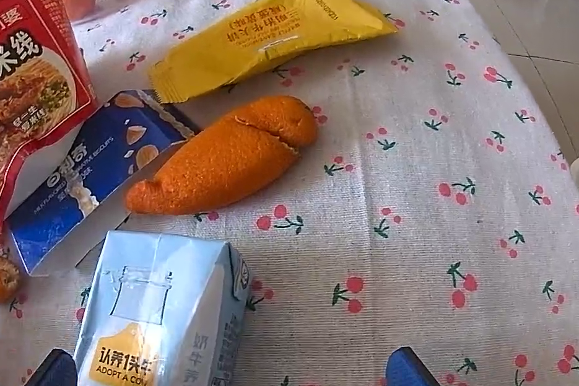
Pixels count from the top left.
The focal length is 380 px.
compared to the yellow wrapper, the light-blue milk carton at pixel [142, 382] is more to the left in this shot.
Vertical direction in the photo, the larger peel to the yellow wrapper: up.
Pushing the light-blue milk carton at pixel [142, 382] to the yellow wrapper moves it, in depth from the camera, farther
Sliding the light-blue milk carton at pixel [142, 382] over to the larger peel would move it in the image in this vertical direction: up.
